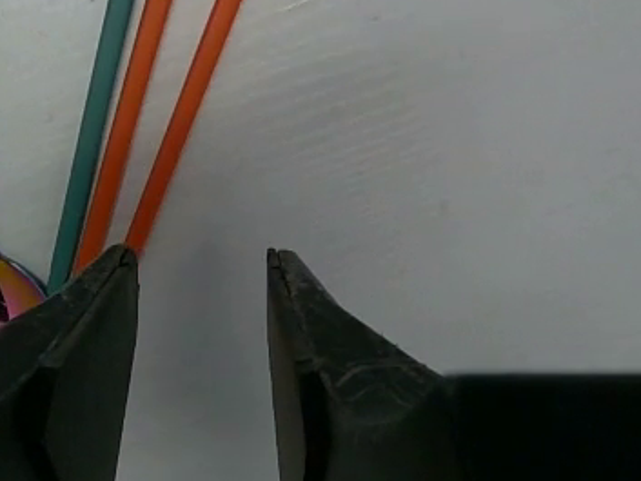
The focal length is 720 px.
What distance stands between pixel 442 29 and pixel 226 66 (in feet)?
0.213

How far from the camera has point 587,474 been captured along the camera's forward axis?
0.116ft

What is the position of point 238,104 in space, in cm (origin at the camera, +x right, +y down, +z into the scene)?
(-2.4, -4.0, 20.7)

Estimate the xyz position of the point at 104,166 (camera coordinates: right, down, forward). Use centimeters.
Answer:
(-6.4, -2.2, 20.4)

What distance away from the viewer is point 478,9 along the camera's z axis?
21.3cm

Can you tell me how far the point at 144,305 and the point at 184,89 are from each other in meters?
0.098

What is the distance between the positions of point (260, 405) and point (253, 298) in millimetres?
158

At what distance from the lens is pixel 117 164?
0.671 feet

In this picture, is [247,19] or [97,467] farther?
[247,19]

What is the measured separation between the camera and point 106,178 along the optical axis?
205 millimetres

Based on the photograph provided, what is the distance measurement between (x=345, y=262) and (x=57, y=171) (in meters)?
0.094

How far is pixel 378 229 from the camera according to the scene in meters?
0.229

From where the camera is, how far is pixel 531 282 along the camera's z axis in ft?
0.807

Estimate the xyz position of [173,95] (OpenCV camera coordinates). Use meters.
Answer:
(-0.043, -0.042, 0.202)

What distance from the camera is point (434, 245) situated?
0.770 ft

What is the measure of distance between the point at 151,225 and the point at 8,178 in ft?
0.147

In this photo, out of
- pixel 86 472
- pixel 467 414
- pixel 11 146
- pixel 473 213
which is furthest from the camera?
pixel 473 213

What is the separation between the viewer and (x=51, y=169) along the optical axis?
0.202 metres

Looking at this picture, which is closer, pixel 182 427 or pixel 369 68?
pixel 369 68

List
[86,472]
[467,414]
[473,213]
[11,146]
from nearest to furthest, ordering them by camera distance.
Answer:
[467,414], [86,472], [11,146], [473,213]

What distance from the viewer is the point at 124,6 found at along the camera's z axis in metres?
0.190

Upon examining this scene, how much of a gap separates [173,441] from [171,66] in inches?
4.88

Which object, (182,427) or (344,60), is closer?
(344,60)
